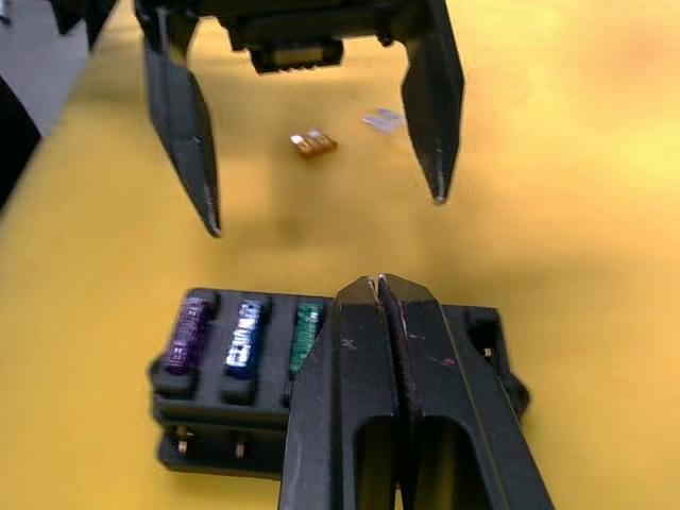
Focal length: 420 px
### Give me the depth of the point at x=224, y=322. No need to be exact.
Approx. 119 mm

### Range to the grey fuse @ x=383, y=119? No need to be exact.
Approx. 208 mm

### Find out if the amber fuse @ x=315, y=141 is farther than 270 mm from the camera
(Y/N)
N

